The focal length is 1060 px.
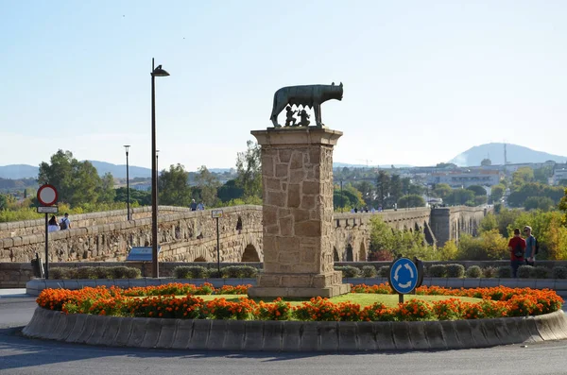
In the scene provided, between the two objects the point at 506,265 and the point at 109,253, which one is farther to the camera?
the point at 109,253

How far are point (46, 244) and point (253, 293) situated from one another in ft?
28.4

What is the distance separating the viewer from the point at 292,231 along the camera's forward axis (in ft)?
56.1

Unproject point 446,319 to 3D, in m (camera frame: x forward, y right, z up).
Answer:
(15.02, 2.31, -1.87)

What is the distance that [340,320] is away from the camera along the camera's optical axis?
14594mm

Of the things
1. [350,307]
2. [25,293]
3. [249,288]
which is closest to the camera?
[350,307]

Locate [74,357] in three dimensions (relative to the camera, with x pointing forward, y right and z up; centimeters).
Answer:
(1384, -273, -222)

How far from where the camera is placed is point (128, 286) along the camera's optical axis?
81.4 ft

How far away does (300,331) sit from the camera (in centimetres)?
1439

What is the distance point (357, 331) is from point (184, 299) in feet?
8.35

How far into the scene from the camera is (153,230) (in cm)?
2928

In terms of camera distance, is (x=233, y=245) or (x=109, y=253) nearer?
(x=109, y=253)

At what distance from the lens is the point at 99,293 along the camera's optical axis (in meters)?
17.5

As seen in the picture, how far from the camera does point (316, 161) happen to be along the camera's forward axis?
17078 millimetres

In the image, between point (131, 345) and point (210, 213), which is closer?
point (131, 345)

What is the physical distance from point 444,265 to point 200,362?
13979 mm

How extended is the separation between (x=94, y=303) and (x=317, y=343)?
3701mm

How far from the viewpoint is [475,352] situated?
46.1 feet

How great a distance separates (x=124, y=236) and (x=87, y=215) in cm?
656

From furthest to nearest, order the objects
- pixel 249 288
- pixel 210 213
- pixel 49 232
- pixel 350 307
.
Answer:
1. pixel 210 213
2. pixel 49 232
3. pixel 249 288
4. pixel 350 307

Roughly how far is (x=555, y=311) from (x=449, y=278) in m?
9.21

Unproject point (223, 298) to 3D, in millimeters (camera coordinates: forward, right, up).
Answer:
(15289, -865, -1608)

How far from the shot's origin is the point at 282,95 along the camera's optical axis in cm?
1758
